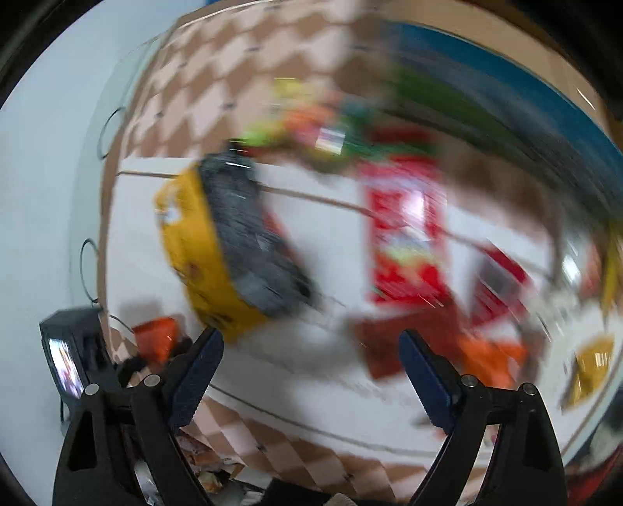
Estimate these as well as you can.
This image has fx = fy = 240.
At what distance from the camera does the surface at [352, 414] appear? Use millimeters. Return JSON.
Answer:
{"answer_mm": 189}
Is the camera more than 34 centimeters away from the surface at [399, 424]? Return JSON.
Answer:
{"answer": false}
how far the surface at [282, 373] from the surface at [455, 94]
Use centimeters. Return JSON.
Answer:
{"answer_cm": 26.2}
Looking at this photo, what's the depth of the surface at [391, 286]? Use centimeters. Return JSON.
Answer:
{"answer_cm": 16.9}
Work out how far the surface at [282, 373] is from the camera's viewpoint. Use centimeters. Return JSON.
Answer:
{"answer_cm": 20.3}
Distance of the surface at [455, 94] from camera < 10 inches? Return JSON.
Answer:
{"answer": true}
